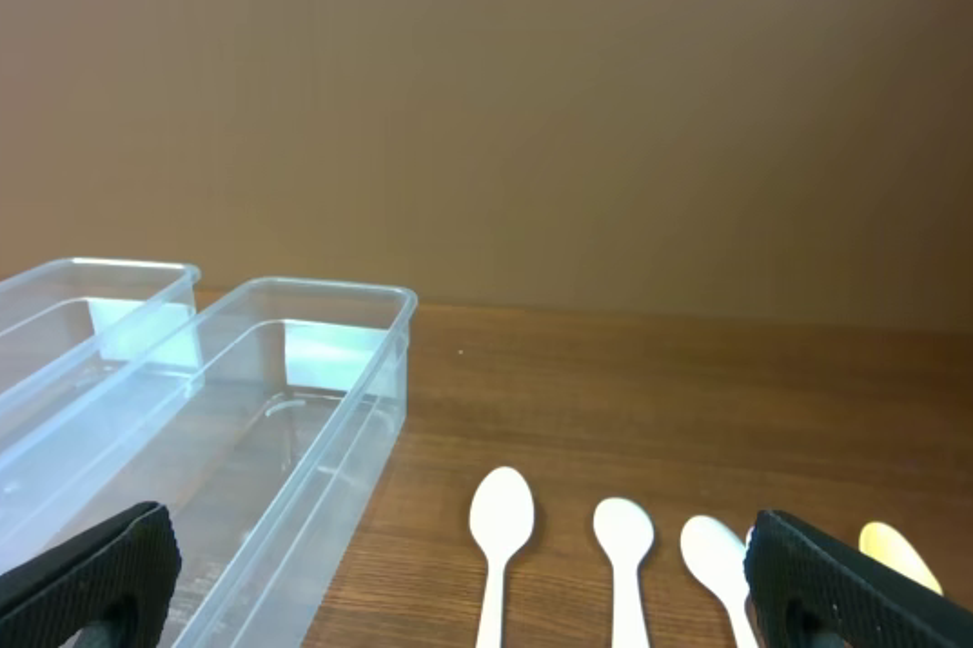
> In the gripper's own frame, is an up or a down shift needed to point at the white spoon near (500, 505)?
Move down.
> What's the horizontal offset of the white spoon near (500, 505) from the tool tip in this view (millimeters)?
Roughly 22 millimeters right.
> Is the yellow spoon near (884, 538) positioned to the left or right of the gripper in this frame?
That's right.
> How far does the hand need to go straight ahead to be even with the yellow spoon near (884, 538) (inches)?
Roughly 6.8 inches ahead of the tips.
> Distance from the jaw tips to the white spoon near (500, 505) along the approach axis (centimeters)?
19.8 centimeters forward.
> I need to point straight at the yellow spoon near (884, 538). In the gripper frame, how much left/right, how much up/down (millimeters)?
Go 234 millimeters right and 174 millimeters down.
